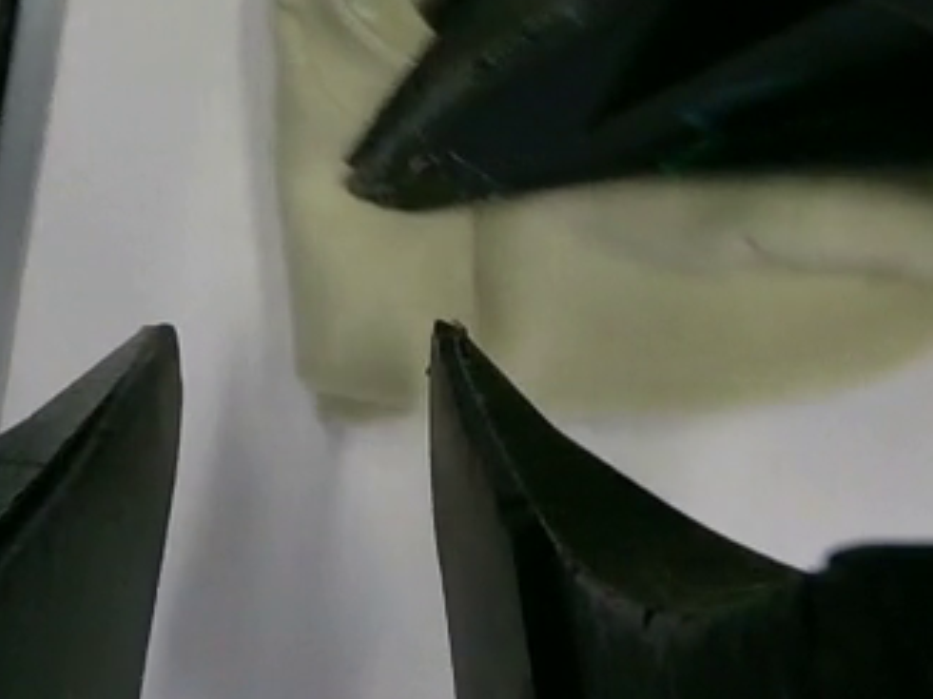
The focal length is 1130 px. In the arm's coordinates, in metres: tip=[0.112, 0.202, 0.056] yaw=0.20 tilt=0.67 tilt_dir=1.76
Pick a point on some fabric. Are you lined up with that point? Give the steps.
Fabric: at (669, 295)
Where the gripper would land if lowered straight down: (307, 290)
Offset right in the picture ≈ 0.059 m
Offset up in the picture ≈ -0.002 m
Picture right, in the arm's axes = (cos(yaw), sin(yaw)) = (cos(0.20), sin(0.20)) = (0.980, 0.199)
Picture up, in the arm's axes = (-sin(yaw), cos(yaw)) = (-0.199, 0.980)
Move = offset right × picture right + offset up × picture up = 0.059 × (0.980, 0.199) + (-0.002) × (-0.199, 0.980) = (0.058, 0.010) m
Target = tip + move = (0.112, 0.202) + (0.058, 0.010) = (0.170, 0.212) m
Length of the move = √(0.058² + 0.010²) = 0.059 m
Lined up (within 0.02 m)? 0.059 ≥ 0.02, so no
